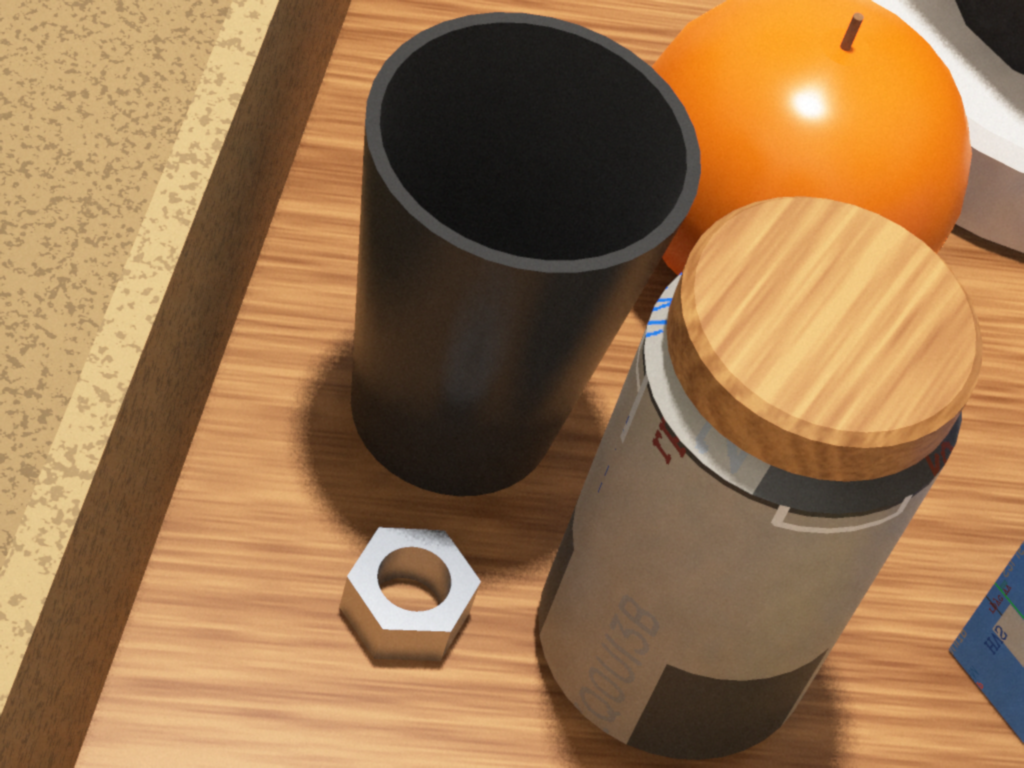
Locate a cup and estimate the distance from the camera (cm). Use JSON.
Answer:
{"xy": [516, 182], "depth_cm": 53.5}

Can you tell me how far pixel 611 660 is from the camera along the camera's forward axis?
1.617 feet

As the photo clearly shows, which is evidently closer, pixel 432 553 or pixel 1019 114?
pixel 432 553

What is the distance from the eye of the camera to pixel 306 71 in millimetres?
562

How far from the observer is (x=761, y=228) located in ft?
1.451

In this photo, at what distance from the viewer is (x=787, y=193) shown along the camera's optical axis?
1.770ft

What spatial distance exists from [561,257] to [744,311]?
0.390 ft

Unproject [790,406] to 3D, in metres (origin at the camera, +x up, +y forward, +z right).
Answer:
(-0.004, 0.419, 0.049)

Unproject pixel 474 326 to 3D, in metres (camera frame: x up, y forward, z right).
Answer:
(0.012, 0.483, -0.008)

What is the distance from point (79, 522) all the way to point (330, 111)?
23.9 centimetres

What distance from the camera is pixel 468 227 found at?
1.791ft

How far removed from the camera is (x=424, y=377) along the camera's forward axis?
50.7cm

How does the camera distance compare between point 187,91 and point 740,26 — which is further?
point 187,91

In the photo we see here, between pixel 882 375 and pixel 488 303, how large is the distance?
0.287 ft

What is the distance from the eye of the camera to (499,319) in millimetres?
479

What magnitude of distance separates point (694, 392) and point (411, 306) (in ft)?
0.269

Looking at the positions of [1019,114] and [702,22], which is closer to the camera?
[702,22]

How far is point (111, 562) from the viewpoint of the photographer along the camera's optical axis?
45.1 centimetres
